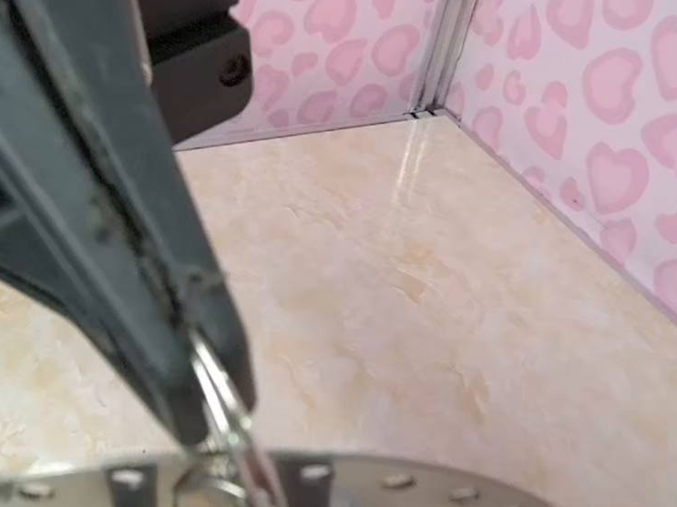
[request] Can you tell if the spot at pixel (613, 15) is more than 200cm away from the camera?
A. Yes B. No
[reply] B. No
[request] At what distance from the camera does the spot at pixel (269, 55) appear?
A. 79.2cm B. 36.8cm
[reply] A. 79.2cm
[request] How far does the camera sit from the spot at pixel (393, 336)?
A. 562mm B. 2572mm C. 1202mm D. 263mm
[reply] A. 562mm
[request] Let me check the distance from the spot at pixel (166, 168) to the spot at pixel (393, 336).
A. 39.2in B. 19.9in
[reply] B. 19.9in
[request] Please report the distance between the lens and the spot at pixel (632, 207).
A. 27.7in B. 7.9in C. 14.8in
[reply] A. 27.7in
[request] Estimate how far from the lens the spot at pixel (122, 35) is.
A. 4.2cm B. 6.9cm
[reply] B. 6.9cm
